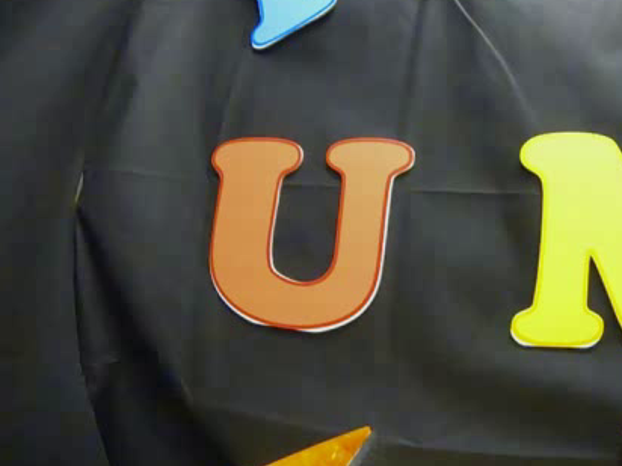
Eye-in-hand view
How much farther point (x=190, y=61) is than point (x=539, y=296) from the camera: 31.8 cm.
